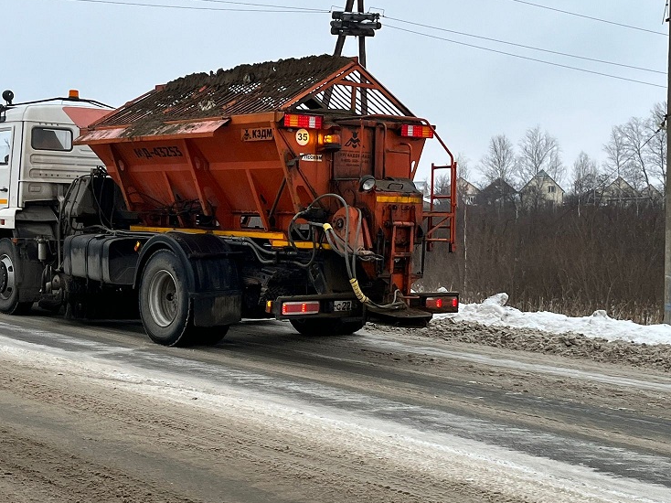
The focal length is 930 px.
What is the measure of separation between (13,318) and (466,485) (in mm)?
9640

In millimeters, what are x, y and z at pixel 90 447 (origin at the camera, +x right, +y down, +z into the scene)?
(-1571, 1259, 5975)

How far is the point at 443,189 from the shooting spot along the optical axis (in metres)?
13.5

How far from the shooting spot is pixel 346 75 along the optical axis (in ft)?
33.8

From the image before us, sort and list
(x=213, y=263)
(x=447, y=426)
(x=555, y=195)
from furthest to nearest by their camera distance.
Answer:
(x=555, y=195), (x=213, y=263), (x=447, y=426)

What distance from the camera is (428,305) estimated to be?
1009cm

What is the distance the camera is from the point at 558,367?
32.4ft

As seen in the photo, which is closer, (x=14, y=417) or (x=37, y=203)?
(x=14, y=417)

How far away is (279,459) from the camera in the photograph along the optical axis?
5.78 m

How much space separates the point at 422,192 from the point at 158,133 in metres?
3.29

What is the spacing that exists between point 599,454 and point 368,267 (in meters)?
4.14

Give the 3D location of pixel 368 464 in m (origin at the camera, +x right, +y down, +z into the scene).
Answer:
(0.20, 1.30, 5.70)

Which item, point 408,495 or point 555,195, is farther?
point 555,195

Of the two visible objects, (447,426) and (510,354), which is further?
(510,354)

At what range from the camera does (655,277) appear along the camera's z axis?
60.0ft

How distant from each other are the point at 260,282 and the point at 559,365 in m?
3.37

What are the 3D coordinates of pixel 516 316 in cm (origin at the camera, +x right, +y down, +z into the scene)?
(266, 96, 1363)

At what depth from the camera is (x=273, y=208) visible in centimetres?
1028

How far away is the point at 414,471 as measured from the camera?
5.56 metres

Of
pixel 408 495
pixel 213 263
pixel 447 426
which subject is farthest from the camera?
pixel 213 263

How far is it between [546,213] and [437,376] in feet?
76.2

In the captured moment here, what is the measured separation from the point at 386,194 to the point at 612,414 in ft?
11.4

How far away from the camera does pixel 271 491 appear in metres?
5.12
